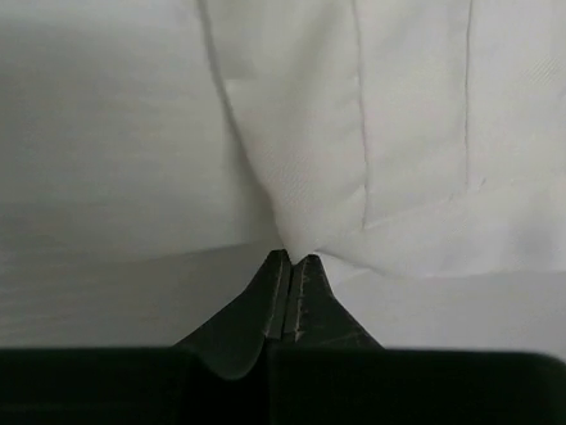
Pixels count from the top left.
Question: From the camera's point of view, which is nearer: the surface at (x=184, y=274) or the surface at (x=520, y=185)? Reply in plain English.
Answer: The surface at (x=184, y=274) is closest.

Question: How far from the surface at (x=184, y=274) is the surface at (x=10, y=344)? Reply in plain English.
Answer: It comes to 49 millimetres.

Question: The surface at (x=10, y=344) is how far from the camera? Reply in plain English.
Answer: Its depth is about 139 millimetres.

